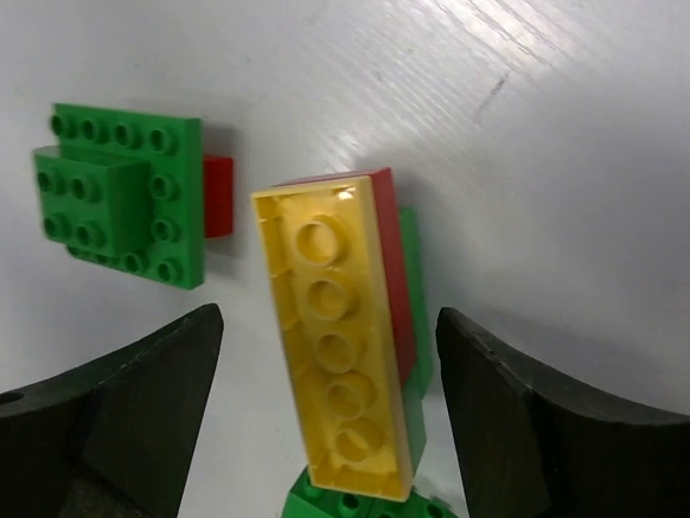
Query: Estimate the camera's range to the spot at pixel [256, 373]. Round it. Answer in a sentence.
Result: In camera coordinates, the spot at pixel [256, 373] has a depth of 8 inches.
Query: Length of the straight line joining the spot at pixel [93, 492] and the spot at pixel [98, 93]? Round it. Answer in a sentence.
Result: Taking depth into account, the spot at pixel [93, 492] and the spot at pixel [98, 93] are 7 inches apart.
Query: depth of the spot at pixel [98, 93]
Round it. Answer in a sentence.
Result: From where the picture was taken, the spot at pixel [98, 93] is about 8 inches away.
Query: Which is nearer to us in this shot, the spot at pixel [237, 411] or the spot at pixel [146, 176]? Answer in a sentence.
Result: Between the spot at pixel [237, 411] and the spot at pixel [146, 176], the one that comes first in depth is the spot at pixel [146, 176].
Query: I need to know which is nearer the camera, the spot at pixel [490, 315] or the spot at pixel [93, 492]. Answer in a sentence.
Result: Looking at the spot at pixel [490, 315] and the spot at pixel [93, 492], what sits nearer the lens is the spot at pixel [93, 492].
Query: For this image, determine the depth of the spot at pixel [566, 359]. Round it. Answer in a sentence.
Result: The camera sees the spot at pixel [566, 359] at a depth of 6 inches.
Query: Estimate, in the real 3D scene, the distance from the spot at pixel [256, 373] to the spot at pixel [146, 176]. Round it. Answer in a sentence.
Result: As the crow flies, the spot at pixel [256, 373] to the spot at pixel [146, 176] is 4 inches.
